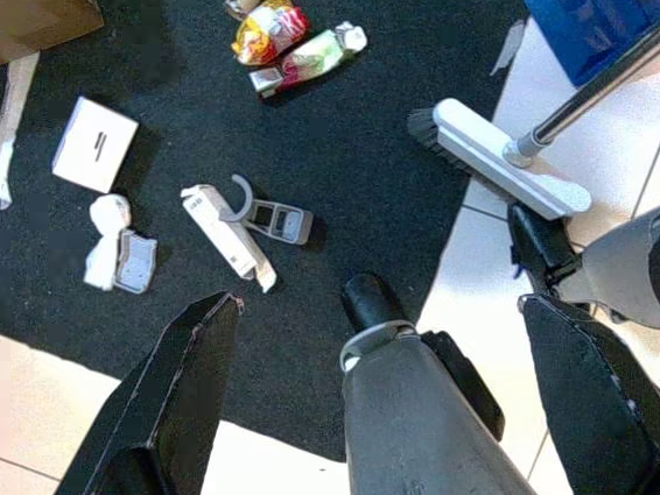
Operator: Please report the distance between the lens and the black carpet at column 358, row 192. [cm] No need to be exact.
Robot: Estimated at 64 cm.
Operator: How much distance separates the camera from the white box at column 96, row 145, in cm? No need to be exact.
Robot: The depth is 60 cm.
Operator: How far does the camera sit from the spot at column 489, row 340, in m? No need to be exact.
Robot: 0.65 m, roughly.
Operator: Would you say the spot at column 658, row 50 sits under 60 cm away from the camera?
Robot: yes
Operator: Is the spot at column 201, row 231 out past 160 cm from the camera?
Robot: no
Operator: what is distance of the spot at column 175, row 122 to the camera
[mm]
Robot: Around 648 mm.
